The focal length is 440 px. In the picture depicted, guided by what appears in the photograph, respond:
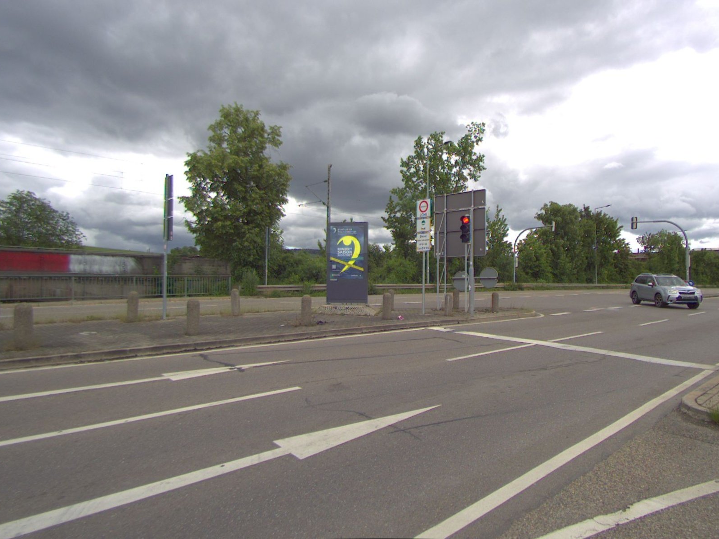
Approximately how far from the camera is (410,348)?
8.46 meters

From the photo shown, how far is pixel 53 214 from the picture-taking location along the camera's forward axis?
47259 millimetres

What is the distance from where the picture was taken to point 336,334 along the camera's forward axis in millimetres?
10160

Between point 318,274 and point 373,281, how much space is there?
3724mm

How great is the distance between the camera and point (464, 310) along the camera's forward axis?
596 inches

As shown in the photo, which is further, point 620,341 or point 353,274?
point 353,274

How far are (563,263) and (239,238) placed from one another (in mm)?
41691

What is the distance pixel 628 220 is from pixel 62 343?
42.2 meters

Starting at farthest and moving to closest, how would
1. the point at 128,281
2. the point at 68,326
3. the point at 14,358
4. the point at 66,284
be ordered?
1. the point at 128,281
2. the point at 66,284
3. the point at 68,326
4. the point at 14,358

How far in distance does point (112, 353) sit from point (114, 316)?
4.92 m

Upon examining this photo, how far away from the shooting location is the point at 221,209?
2418cm

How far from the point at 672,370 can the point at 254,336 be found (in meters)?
7.46

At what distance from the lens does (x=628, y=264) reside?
230 ft

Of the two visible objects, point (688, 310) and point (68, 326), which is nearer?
point (68, 326)

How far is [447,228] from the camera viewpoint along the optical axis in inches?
669

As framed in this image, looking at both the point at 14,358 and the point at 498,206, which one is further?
the point at 498,206

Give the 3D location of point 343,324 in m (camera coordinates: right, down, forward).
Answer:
(-0.36, 1.28, 10.85)

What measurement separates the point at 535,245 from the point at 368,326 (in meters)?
44.6

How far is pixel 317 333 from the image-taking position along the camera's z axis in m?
10.1

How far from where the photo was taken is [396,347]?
858cm

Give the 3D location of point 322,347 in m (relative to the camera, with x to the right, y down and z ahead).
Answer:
(-0.69, 1.43, 8.43)

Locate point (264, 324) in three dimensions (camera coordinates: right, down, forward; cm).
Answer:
(-223, 126, 1062)

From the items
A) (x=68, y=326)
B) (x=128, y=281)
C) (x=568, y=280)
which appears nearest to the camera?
(x=68, y=326)
